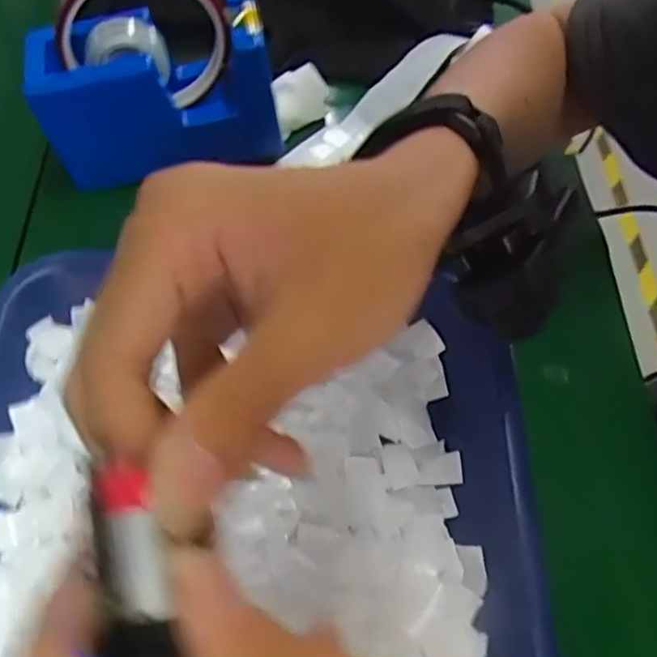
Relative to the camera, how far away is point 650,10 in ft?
0.963

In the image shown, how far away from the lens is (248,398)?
14.1 cm

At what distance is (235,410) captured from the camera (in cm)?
13.8

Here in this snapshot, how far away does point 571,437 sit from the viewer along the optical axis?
17.03 inches

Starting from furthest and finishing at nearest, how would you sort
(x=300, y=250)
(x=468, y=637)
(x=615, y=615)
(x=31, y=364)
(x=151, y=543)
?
(x=615, y=615), (x=31, y=364), (x=468, y=637), (x=300, y=250), (x=151, y=543)

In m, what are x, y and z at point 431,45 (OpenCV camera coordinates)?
(0.066, -0.185, 0.434)

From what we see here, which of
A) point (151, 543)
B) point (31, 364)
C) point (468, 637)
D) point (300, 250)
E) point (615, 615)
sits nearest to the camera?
point (151, 543)

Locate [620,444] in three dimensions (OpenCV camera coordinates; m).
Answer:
(0.190, 0.077, 0.425)

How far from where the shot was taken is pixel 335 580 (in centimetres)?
25.7

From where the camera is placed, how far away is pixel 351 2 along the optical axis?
0.443 meters

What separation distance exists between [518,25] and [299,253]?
10.20 inches

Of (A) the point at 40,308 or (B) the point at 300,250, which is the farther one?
(A) the point at 40,308

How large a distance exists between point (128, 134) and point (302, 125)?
118mm

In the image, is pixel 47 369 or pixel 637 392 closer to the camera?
pixel 47 369

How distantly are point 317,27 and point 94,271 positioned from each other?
0.801 ft

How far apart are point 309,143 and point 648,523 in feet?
1.075

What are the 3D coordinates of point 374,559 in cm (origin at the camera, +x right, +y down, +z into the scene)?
(1.9, 9.9, 26.6)

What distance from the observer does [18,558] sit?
252 millimetres

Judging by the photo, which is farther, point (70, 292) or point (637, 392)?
point (637, 392)

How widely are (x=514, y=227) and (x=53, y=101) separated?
0.247 meters

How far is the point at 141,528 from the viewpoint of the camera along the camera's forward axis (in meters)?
0.120

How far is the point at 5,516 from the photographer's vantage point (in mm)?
261

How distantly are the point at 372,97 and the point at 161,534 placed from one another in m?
0.373
